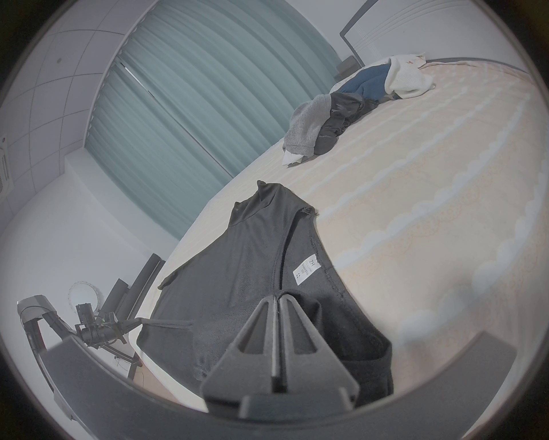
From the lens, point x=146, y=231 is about 1928 millimetres away.
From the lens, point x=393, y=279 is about 84 millimetres away.
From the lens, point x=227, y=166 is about 1630 millimetres away.
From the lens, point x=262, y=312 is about 72 millimetres away.
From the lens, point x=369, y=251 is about 113 millimetres away.
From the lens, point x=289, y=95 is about 1176 millimetres away.
